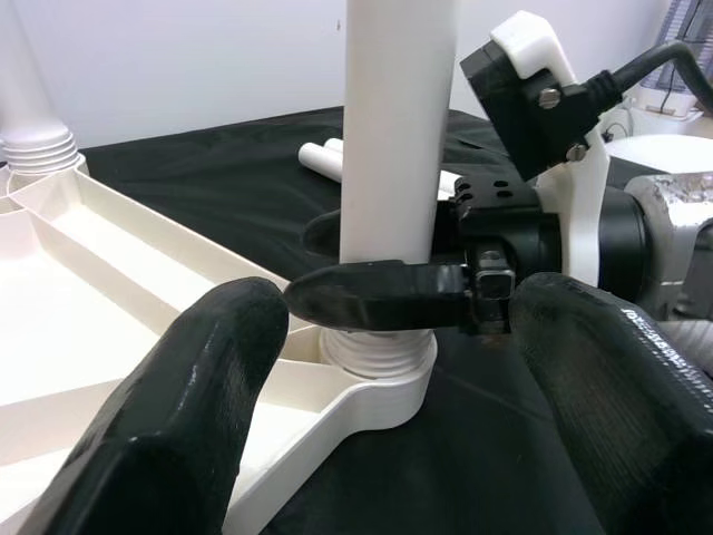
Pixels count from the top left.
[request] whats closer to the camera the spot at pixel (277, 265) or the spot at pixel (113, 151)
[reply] the spot at pixel (277, 265)
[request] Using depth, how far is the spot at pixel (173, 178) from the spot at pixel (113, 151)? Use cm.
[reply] around 9.0 centimeters
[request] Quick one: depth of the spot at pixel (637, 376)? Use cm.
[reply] around 6.3 centimeters
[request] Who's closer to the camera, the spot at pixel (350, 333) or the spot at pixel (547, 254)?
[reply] the spot at pixel (547, 254)
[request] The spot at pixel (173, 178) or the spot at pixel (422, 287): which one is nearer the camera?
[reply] the spot at pixel (422, 287)
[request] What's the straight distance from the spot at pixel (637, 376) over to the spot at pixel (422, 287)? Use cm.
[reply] around 9.3 centimeters
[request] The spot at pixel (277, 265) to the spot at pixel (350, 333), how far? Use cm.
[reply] around 13.5 centimeters
